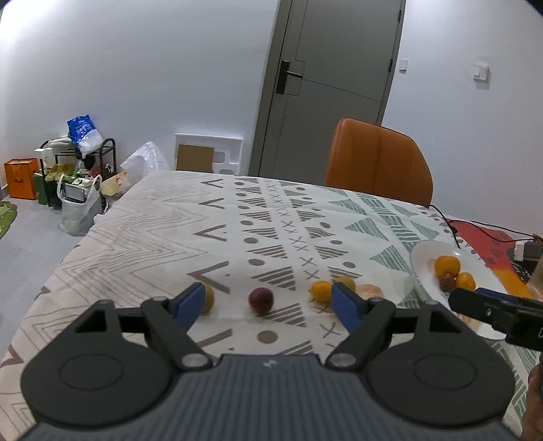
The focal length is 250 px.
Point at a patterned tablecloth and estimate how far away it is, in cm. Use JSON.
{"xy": [170, 230], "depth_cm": 31.6}
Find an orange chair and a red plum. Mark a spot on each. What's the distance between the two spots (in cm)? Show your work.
Orange chair: pixel (378, 162), depth: about 82.0 cm
Red plum: pixel (260, 300), depth: about 22.6 cm
Difference in the image plane: about 49.5 cm
Depth difference = 82.0 - 22.6 = 59.4 cm
Total distance = sqrt(difference in the image plane^2 + depth difference^2) = sqrt(49.5^2 + 59.4^2) = 77.3 cm
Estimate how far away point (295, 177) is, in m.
1.79
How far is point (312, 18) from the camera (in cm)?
121.0
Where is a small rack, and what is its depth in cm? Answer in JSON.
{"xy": [75, 169], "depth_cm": 137.5}
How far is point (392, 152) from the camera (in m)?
0.81
